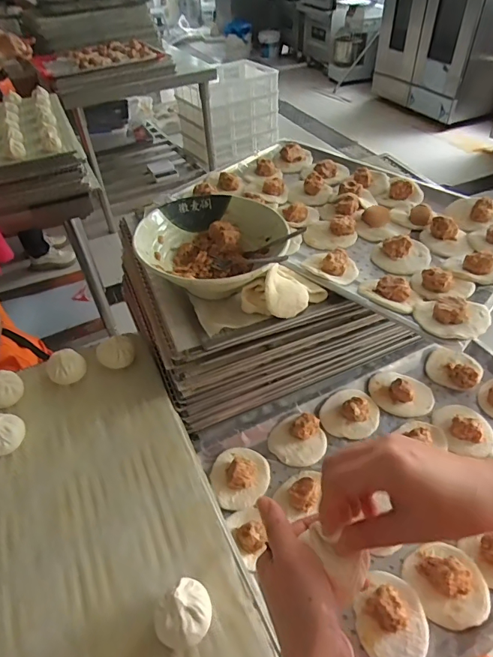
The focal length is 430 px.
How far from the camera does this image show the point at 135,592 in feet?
1.47

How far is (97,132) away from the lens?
2.29 m

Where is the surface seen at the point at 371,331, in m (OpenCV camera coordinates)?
(0.207, 0.004, 0.715)

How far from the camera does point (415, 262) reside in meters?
0.68

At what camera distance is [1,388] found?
1.953 feet

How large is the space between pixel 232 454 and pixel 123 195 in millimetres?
1814

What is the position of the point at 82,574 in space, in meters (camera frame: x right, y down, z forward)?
(-0.175, 0.264, 0.463)

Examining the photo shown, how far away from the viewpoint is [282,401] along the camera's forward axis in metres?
0.74

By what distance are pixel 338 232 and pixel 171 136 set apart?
2244mm

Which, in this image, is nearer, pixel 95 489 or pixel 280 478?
pixel 95 489

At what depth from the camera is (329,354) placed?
27.72 inches

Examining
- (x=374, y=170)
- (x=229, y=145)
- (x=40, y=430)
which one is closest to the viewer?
(x=40, y=430)

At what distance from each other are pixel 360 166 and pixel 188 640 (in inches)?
33.17

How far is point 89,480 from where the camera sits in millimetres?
538

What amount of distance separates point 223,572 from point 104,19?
202.9 centimetres

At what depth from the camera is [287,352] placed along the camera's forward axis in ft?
2.17

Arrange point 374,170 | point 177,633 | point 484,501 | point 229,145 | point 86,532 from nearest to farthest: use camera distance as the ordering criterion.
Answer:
point 484,501 → point 177,633 → point 86,532 → point 374,170 → point 229,145

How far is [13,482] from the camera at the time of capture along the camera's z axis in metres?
0.53

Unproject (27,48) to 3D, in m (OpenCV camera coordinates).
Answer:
(-0.761, -0.973, 1.509)

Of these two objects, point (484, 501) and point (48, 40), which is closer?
point (484, 501)

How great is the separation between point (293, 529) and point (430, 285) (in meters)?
0.43

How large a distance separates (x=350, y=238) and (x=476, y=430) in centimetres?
36.0

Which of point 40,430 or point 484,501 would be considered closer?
point 484,501
